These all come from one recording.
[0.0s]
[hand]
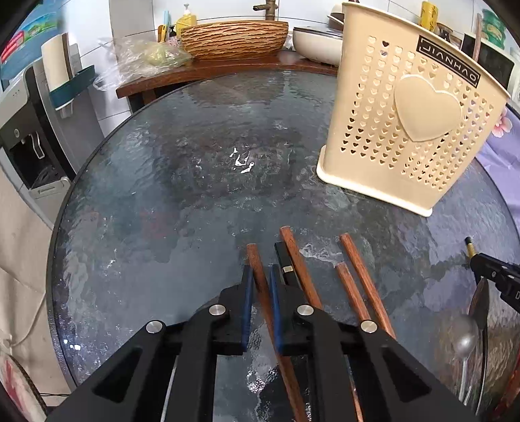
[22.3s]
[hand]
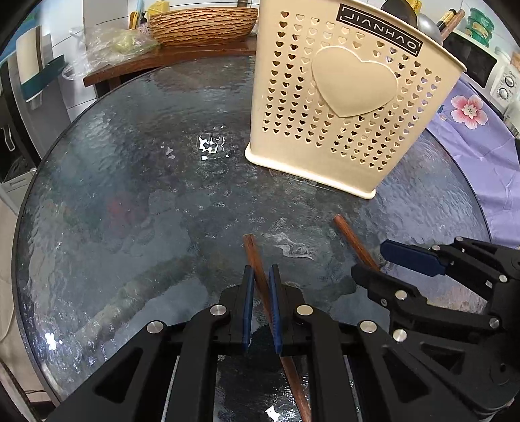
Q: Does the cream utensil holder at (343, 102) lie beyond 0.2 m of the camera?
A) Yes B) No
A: B
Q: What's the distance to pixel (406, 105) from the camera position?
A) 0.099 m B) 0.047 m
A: A
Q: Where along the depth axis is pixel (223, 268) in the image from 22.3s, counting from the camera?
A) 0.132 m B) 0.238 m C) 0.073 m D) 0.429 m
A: A
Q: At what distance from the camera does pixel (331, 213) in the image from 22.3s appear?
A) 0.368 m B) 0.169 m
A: B
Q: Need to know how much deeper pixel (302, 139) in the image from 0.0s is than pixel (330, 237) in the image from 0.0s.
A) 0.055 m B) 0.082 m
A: B
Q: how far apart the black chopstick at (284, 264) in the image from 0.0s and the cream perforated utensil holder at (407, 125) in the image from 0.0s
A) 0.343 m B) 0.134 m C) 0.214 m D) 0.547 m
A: B
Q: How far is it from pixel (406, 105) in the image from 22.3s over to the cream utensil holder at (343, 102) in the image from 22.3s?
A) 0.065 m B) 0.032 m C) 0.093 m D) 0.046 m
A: D
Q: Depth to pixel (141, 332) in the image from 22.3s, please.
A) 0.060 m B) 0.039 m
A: A
